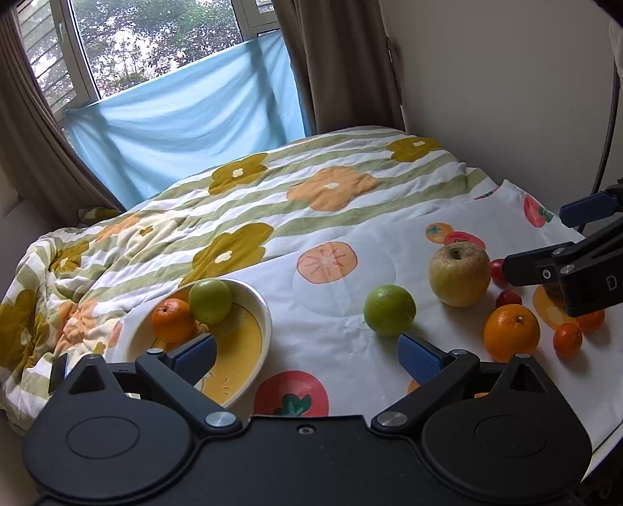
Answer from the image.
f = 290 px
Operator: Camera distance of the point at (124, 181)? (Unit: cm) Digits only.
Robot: 137.9
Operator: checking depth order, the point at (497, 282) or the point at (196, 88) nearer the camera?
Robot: point at (497, 282)
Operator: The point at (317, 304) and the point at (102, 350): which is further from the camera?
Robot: point at (102, 350)
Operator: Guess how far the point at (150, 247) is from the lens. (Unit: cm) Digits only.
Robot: 91.7
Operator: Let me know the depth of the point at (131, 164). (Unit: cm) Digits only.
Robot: 133.4
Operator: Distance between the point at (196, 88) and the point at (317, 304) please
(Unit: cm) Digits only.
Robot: 143.9
